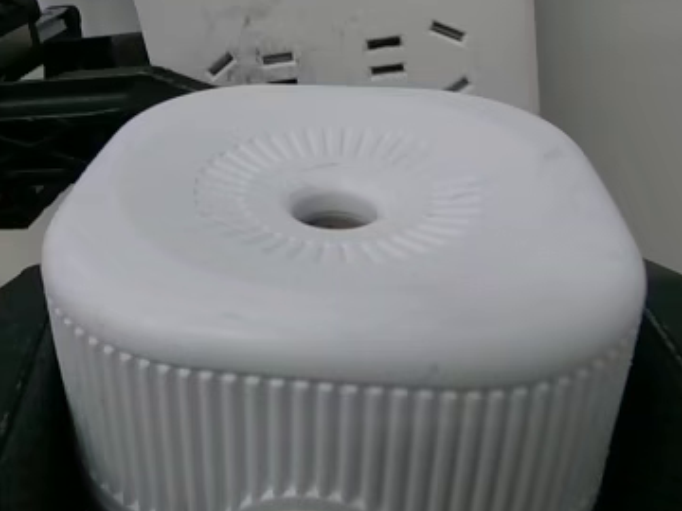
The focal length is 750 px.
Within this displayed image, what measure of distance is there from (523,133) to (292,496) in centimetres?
5.0

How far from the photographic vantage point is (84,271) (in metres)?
0.062

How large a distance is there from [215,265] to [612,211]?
0.041 metres

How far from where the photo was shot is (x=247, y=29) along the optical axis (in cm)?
19.2

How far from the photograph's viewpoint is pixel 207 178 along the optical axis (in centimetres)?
7.8

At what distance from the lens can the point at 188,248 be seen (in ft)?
0.216

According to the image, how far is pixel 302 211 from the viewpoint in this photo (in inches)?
3.13

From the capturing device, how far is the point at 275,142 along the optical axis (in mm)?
87

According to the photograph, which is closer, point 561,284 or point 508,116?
point 561,284

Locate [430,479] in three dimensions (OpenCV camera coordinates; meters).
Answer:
(0.007, 0.018, 0.063)

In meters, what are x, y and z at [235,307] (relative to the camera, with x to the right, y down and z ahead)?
(-0.008, 0.004, 0.060)

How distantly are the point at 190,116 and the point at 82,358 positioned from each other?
3.8 cm

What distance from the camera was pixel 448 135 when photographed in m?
0.087

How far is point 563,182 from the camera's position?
7.9cm

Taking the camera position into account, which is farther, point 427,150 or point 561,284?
point 427,150

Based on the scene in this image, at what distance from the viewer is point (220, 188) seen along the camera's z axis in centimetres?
7.7

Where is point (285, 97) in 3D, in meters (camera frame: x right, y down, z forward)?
(-0.007, -0.021, 0.095)

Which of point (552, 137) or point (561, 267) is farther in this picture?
point (552, 137)

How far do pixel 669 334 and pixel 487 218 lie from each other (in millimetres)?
21

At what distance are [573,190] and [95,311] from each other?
0.160 ft

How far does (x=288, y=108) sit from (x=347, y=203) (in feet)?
0.067
